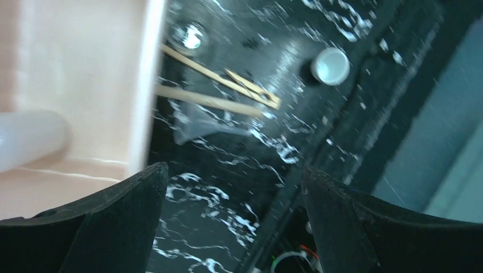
If the end effector travels 9 in straight along where it's pointed, does it stop short of the white squeeze bottle? Yes or no? no
Which way to the white squeeze bottle from the tool tip, left or right? left
